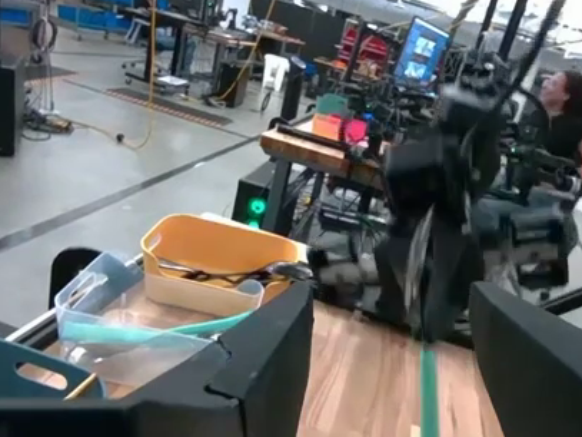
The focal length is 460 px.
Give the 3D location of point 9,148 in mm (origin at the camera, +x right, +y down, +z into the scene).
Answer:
(-1840, -462, 3320)

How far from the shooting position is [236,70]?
5757 millimetres

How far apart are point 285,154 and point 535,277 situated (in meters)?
1.508

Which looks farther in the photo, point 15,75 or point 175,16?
point 175,16

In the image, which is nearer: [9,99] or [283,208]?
[283,208]

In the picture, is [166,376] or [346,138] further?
[346,138]

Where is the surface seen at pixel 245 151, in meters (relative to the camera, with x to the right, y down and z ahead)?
(-0.434, -0.662, 4.683)

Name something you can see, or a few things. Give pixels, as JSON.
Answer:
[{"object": "person", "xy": [566, 105]}]

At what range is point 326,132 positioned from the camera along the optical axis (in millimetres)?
2026

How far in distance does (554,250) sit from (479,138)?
0.102 metres

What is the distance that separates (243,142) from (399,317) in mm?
4401

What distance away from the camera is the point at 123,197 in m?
3.090

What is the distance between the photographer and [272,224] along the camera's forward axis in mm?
2057

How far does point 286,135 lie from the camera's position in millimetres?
1880

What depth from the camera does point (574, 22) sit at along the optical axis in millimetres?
4451

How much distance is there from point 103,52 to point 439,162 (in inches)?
279.91

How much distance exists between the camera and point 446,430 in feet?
1.722

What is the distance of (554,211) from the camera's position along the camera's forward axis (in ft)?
0.959
